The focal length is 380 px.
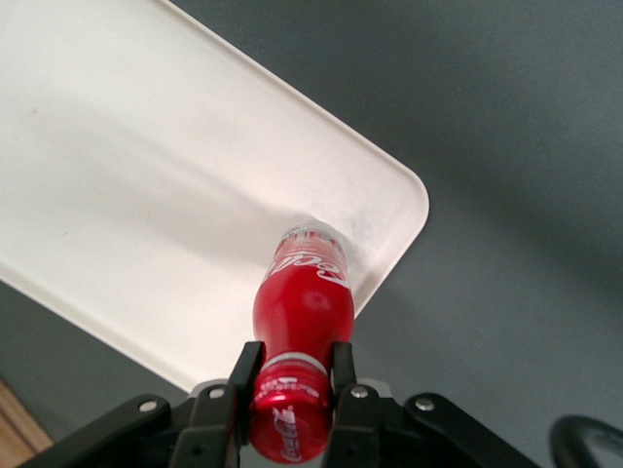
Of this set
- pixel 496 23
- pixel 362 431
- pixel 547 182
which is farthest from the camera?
pixel 547 182

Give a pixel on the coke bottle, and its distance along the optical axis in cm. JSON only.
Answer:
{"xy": [304, 304], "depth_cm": 16.0}

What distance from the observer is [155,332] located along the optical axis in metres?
0.33

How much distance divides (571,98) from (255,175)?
0.830ft

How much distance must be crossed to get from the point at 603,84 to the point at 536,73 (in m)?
0.05

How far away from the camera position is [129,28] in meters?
0.28

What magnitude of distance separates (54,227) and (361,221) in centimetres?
25.9

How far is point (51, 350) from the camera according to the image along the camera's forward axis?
34.0 cm

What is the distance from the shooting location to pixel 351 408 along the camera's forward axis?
0.10 m

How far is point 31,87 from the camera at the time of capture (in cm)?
29.2

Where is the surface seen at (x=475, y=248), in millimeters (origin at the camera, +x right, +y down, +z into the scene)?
(133, 12, 312)

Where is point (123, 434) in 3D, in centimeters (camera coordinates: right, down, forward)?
(-4.8, 5.0, 9.2)

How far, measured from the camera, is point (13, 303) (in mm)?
331

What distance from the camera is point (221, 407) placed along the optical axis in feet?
0.34

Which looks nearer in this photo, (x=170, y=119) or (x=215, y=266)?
(x=170, y=119)

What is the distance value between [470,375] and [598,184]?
0.632 ft

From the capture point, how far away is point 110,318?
0.33 metres
